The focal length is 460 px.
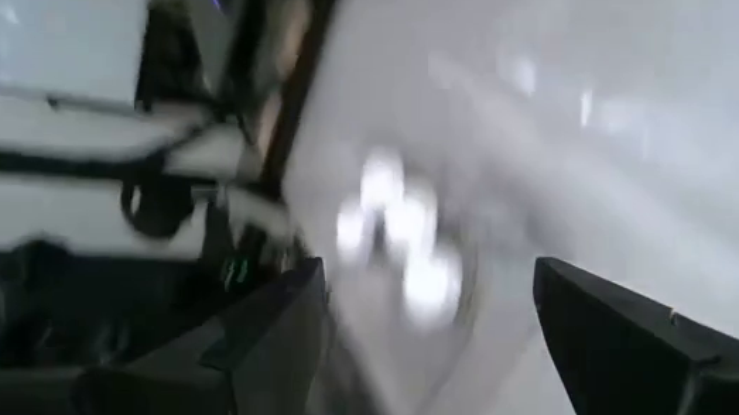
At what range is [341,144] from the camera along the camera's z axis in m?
0.640

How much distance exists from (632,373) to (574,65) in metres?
0.322

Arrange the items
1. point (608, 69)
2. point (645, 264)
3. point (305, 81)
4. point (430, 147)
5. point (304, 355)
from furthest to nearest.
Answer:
point (305, 81) → point (430, 147) → point (608, 69) → point (645, 264) → point (304, 355)

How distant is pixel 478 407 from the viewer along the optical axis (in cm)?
38.2

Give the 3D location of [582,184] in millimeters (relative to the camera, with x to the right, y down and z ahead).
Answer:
(153, -17, 321)

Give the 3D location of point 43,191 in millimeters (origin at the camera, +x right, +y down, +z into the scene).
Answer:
(-1909, -97, 2723)

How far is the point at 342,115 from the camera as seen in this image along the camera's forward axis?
0.646 meters

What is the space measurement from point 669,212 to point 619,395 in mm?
247

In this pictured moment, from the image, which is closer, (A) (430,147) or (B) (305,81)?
(A) (430,147)

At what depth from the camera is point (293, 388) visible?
0.271 feet

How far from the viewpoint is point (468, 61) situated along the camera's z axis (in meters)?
0.437

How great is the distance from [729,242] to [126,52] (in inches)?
145.91

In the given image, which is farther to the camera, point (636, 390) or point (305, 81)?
point (305, 81)

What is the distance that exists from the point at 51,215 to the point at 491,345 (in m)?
3.084

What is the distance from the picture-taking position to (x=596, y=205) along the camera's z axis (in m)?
0.311

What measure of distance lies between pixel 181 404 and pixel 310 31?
2.421ft

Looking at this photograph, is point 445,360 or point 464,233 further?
point 445,360

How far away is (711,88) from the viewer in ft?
0.845

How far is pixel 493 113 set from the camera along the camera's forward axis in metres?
0.403

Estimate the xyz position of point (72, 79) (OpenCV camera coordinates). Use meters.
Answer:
(-2.046, -0.885, 3.186)

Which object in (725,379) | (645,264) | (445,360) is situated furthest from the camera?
(445,360)

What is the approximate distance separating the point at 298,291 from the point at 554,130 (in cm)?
31.4

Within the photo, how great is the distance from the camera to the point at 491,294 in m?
0.382
